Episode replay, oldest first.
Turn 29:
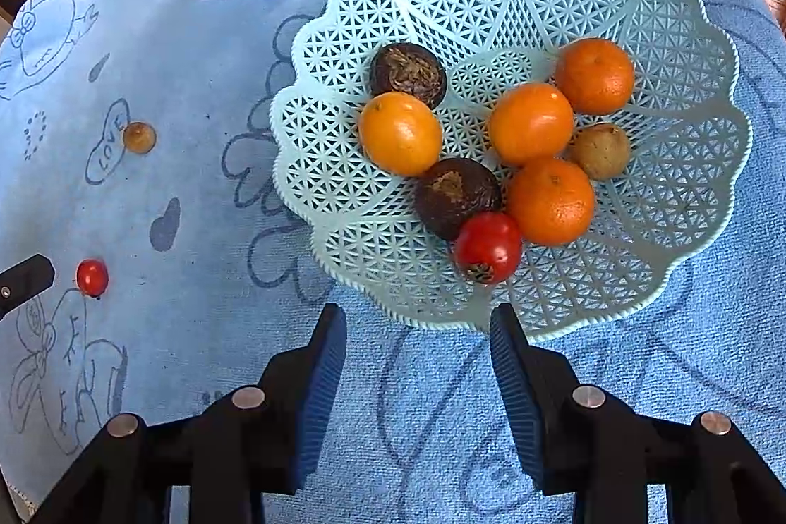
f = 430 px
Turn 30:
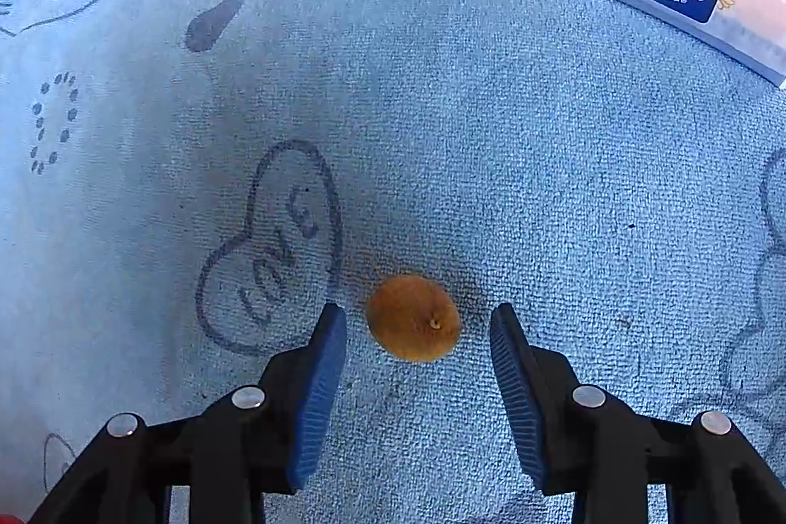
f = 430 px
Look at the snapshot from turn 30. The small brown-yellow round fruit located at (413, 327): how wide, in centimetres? about 2.7 centimetres
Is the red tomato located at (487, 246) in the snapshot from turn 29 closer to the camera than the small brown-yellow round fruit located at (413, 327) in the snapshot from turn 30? no
